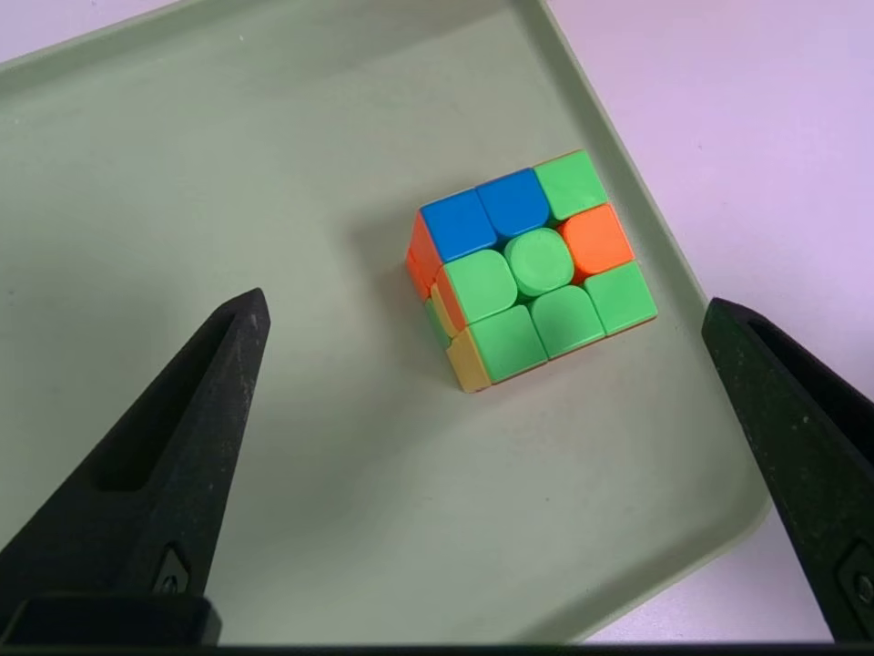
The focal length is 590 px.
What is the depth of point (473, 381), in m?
0.191
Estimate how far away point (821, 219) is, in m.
0.248
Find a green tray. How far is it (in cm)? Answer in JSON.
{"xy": [203, 156], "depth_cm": 21.8}
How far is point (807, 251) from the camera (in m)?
0.245
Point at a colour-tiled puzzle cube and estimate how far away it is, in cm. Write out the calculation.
Position in the image: (523, 267)
Edge pixels: (488, 182), (559, 355)
Size in pixels = sqrt((559 - 488)^2 + (355 - 182)^2) = 187 px
Physical size: about 5.4 cm
Distance from the camera = focal length * physical size / size in pixels = 590 * 5.4 / 187 = 17.0 cm
